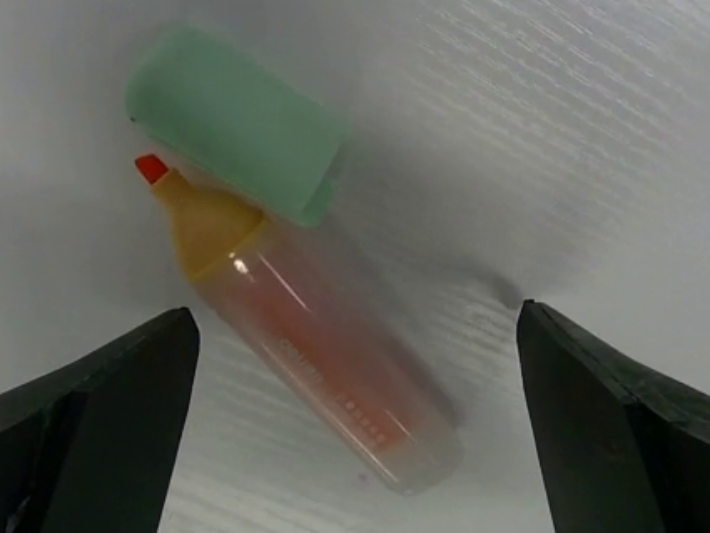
The depth of the spot at 35,274 is 157 mm.
The spot at 517,395 is at a depth of 166 mm.
The spot at 233,209 lies at roughly 138 mm from the camera.
As for the spot at 615,162 and the spot at 181,306, the farther away is the spot at 181,306.
The camera sees the spot at 76,32 at a depth of 131 mm.
Going straight from the spot at 517,395 to the spot at 76,32 covers 129 mm.
